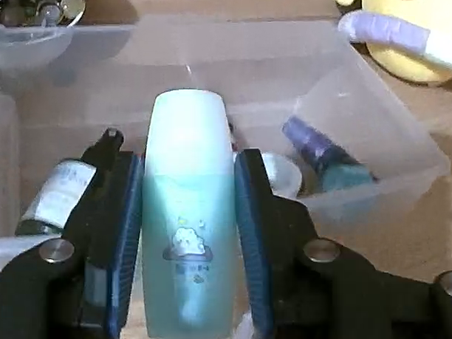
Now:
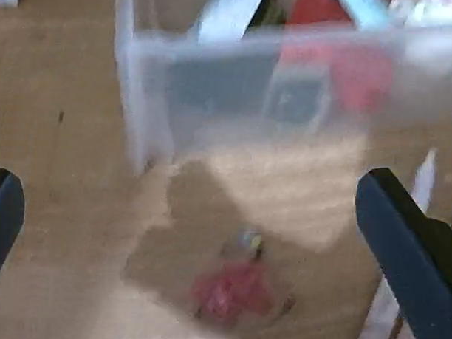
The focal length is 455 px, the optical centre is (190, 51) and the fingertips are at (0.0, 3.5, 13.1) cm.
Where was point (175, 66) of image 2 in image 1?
[0, 256]
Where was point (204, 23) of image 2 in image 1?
[40, 203]
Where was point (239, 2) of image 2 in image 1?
[72, 180]
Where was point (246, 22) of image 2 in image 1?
[75, 201]
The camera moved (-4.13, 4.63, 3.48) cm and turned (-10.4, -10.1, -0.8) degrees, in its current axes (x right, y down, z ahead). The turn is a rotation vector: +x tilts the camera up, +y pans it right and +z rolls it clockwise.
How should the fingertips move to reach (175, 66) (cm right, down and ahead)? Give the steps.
In image 1: (0, 256)
Lens distortion: too large to triangulate
Depth ~ 14.5 cm
Right of the camera = (x - centre x) * depth / focal length = (175 - 190) * 14.5 / 455 = -0.5 cm
Down from the camera = (y - centre y) * depth / focal length = (66 - 51) * 14.5 / 455 = 0.5 cm
From the fingertips = (right, down, depth) - fingertips = (-0.5, 0.5, 14.5) - (0.0, 3.5, 13.1) = (-0.5, -3.0, 1.4) cm
Between the fingers? no
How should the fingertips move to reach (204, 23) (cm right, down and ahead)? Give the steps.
In image 1: (40, 203)
Lens distortion: too large to triangulate
Depth ~ 19.4 cm
Right of the camera = (x - centre x) * depth / focal length = (204 - 190) * 19.4 / 455 = 0.6 cm
Down from the camera = (y - centre y) * depth / focal length = (23 - 51) * 19.4 / 455 = -1.2 cm
From the fingertips = (right, down, depth) - fingertips = (0.6, -1.2, 19.4) - (0.0, 3.5, 13.1) = (0.6, -4.7, 6.3) cm
Between the fingers? no
